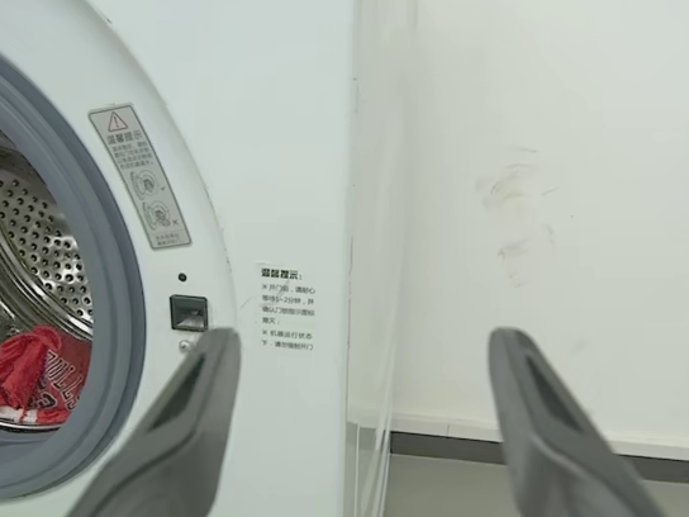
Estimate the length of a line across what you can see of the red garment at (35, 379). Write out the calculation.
Physical span ~ 7.5 cm
Endpoints: (24, 409), (54, 329)
Span in pixels = sqrt((54 - 24)**2 + (409 - 329)**2) = 85 px
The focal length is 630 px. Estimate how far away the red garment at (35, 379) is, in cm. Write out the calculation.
Distance = focal length * physical span / span in pixels = 630 * 7.5 / 85 = 55.6 cm
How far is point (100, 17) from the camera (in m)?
0.30
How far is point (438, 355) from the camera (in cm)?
103.2
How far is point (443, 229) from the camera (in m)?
0.96
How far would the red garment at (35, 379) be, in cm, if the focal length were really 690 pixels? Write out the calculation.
Distance = focal length * physical span / span in pixels = 690 * 7.5 / 85 = 60.9 cm
